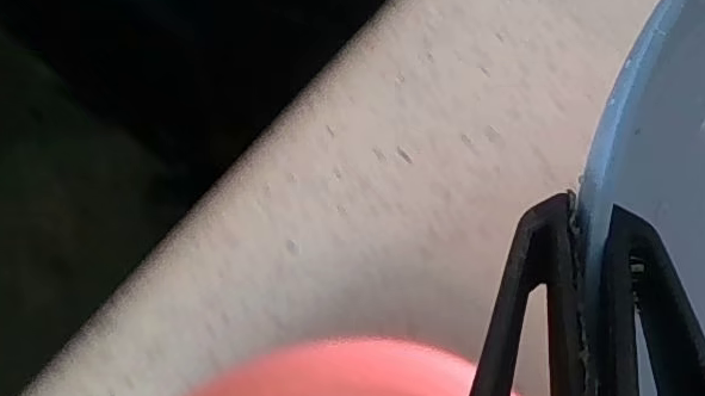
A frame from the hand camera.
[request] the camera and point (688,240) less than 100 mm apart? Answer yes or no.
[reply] no
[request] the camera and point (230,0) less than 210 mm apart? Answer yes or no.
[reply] no
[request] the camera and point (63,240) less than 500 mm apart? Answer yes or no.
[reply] yes
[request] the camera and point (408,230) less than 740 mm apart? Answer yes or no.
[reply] yes
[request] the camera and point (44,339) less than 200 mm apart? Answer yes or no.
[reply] no
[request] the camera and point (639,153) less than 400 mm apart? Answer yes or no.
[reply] yes
